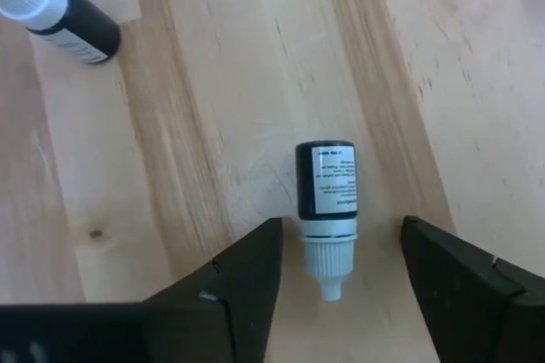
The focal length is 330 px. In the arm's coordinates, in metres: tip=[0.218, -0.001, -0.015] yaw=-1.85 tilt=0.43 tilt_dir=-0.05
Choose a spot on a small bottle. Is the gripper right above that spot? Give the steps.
Small bottle: at (68, 21)
Going straight down, the gripper lands at: (350, 236)
Gap right in the image: about -0.087 m
Gap up in the image: about 0.067 m
Image right, in the arm's axes = (cos(yaw), sin(yaw)) = (cos(-1.85), sin(-1.85)) = (-0.276, -0.961)
Image up, in the arm's axes = (-sin(yaw), cos(yaw)) = (0.961, -0.276)
Move = gap right * image right + gap up * image up = -0.087 * (-0.276, -0.961) + 0.067 * (0.961, -0.276) = (0.088, 0.065) m
Target = tip + move = (0.218, -0.001) + (0.088, 0.065) = (0.306, 0.064) m
Length of the move = sqrt(0.088^2 + 0.065^2) = 0.109 m
Lined up (within 0.02 m)? 0.109 >= 0.02, so no
